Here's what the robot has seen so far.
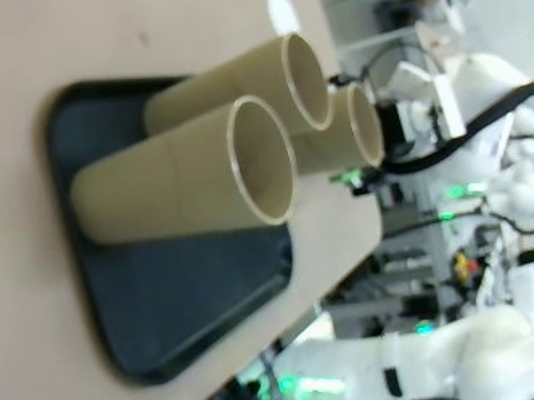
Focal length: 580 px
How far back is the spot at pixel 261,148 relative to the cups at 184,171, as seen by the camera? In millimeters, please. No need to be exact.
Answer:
58 mm.
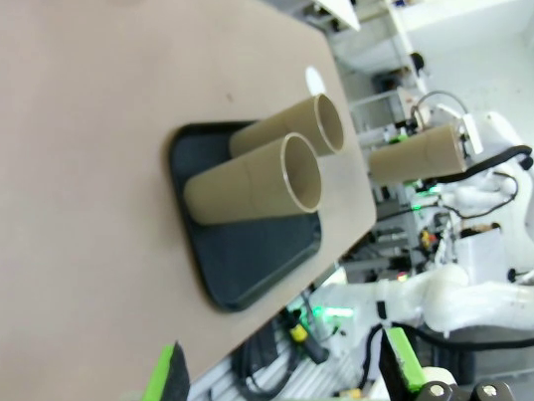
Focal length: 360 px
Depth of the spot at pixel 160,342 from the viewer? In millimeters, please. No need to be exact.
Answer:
372 mm.
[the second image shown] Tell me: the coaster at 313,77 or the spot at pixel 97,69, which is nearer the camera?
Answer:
The spot at pixel 97,69.
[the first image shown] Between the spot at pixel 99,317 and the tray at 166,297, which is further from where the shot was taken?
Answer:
The tray at 166,297.
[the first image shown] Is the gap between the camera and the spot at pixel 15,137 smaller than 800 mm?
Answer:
Yes.
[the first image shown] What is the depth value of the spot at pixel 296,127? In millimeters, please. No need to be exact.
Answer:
472 mm.
